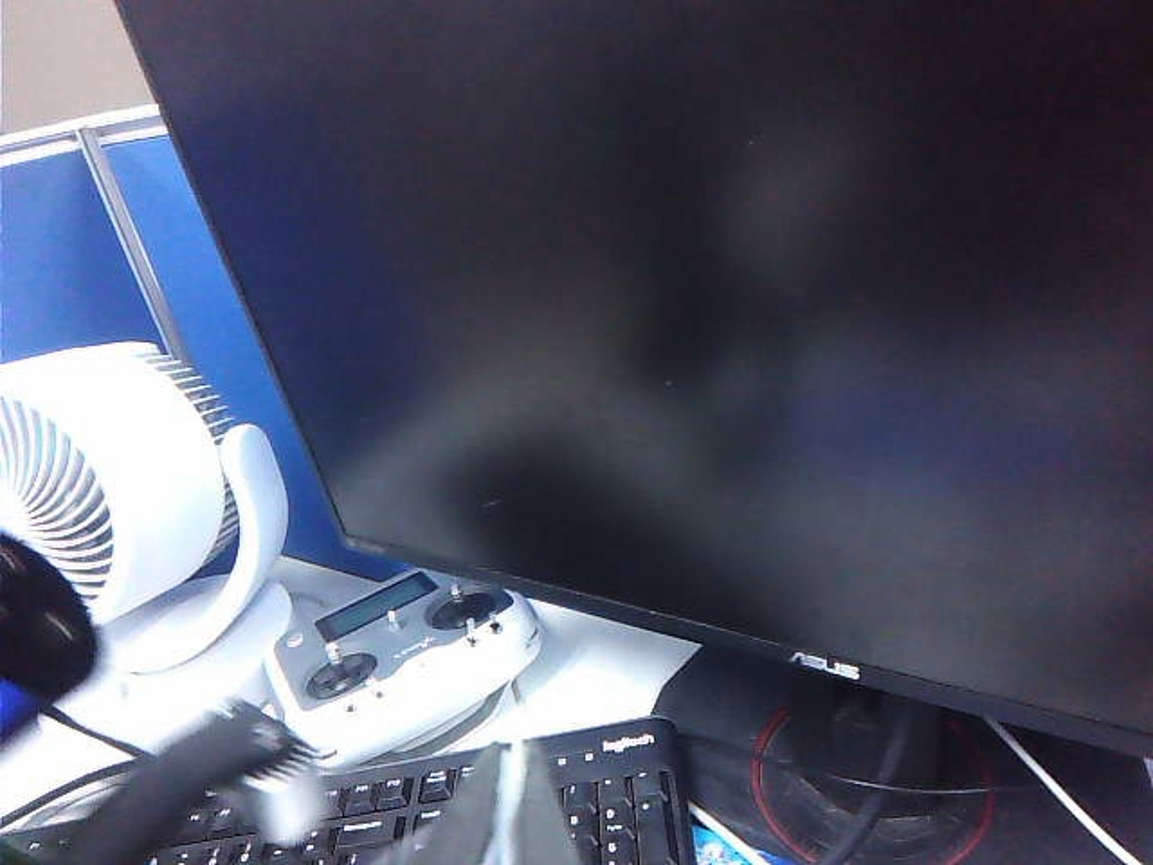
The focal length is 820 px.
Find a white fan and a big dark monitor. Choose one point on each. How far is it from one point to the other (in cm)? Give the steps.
White fan: at (130, 473), depth ≈ 54.9 cm
Big dark monitor: at (707, 319), depth ≈ 28.9 cm
Difference in the image plane ≈ 35.3 cm
Depth difference = 54.9 − 28.9 = 26.0 cm
Distance = √(difference in the image plane² + depth difference²) = √(35.3² + 26.0²) = 43.8 cm
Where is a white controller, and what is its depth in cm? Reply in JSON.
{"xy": [373, 667], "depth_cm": 53.6}
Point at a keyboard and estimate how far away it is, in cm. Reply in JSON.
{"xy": [618, 779], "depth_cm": 44.8}
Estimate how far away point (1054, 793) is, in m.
0.405
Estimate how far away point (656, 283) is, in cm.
29.2
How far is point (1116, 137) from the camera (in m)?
0.199
